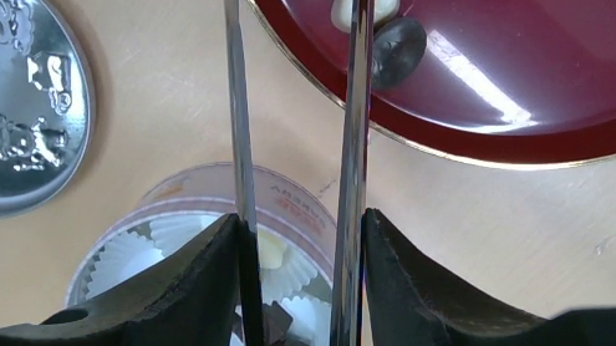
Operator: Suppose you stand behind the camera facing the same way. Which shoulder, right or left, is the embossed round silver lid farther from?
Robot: right
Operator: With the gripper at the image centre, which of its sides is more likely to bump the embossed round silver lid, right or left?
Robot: left
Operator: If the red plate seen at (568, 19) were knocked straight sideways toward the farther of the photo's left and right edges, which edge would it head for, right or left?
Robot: left
